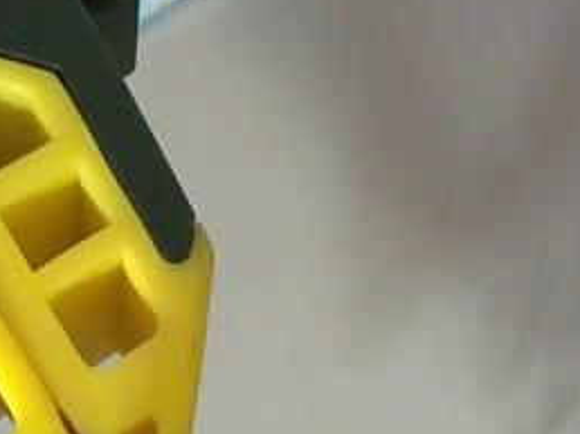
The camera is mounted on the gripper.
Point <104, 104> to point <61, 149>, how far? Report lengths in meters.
0.007 m.
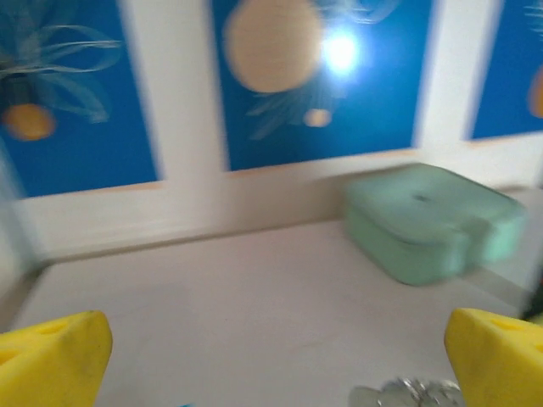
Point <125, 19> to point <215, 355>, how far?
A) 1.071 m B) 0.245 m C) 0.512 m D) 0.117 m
C
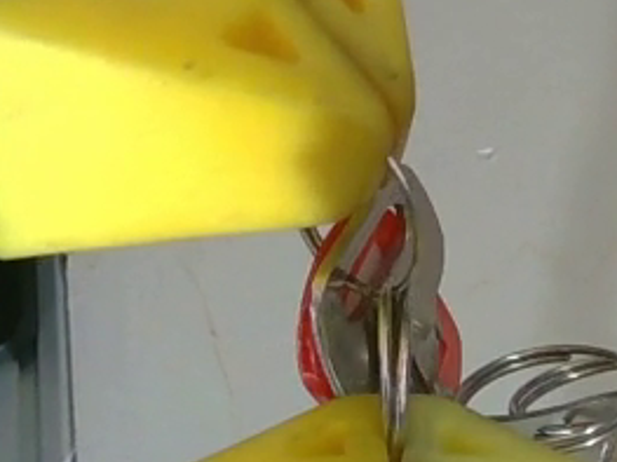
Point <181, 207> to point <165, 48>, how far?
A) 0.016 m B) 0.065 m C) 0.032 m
A
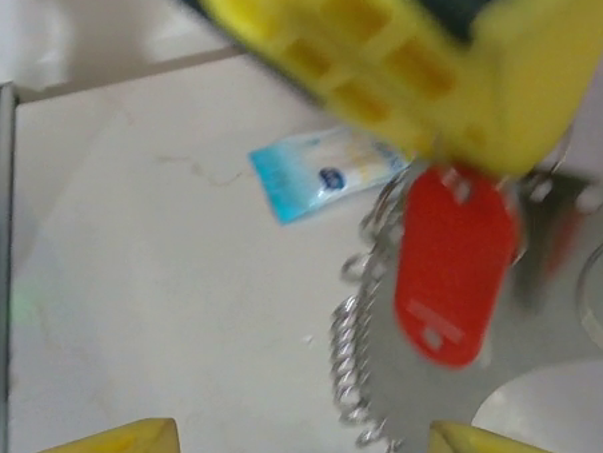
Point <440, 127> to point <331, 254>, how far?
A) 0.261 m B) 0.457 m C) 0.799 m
A
